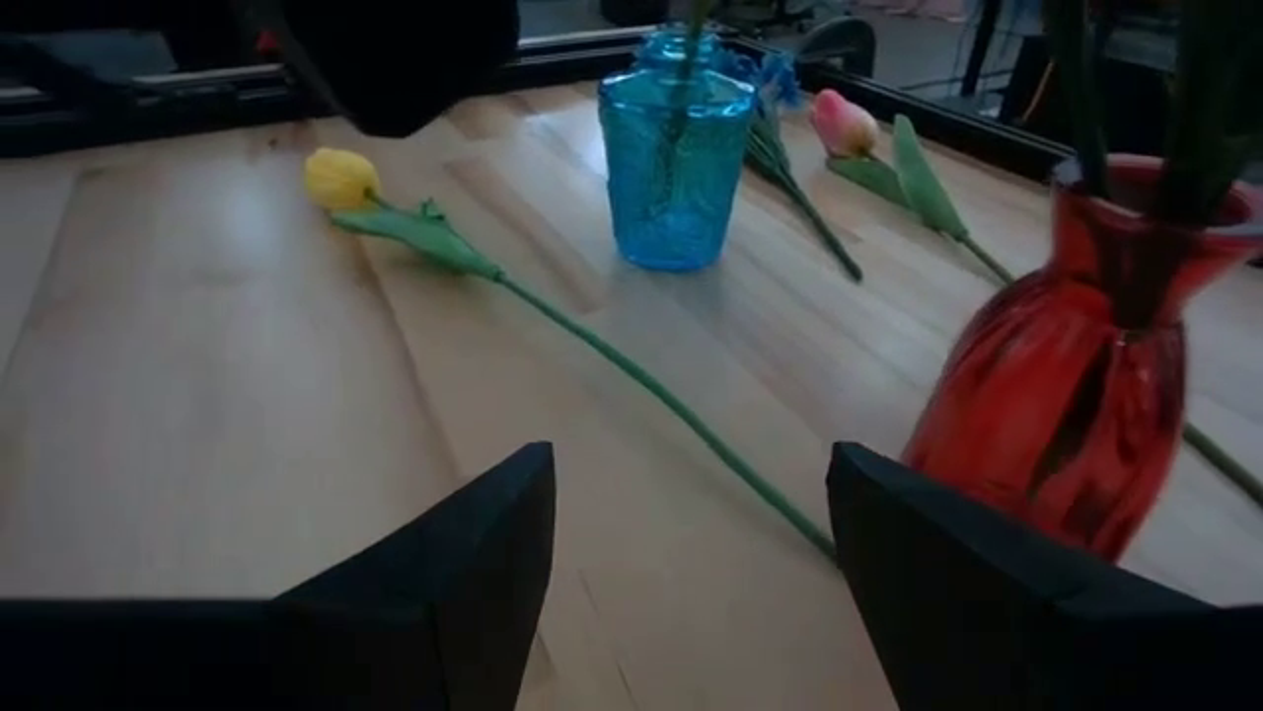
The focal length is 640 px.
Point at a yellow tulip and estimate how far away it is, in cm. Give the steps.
Position in the image: (340, 180)
Opposite edges: (342, 151), (342, 210)
Span in the image = 210 - 151 = 59 px
Real span ≈ 3.0 cm
Depth = focal length * real span / span in the image = 640 * 3.0 / 59 = 32.5 cm
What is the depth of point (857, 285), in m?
0.30
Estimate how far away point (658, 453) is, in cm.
21.2
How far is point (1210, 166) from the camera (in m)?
0.11
